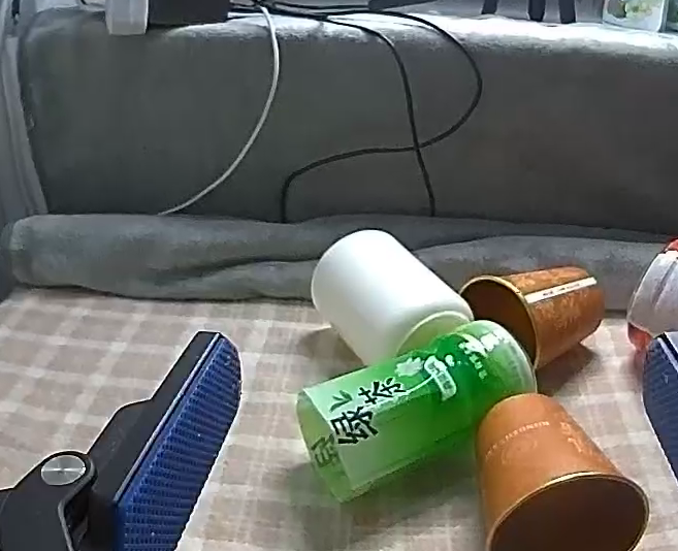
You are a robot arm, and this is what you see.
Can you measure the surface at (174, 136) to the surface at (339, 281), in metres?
0.187m

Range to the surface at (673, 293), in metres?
0.349m

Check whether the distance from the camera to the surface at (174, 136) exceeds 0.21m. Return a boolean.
true

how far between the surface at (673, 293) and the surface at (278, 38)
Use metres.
0.321m

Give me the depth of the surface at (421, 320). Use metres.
0.351m

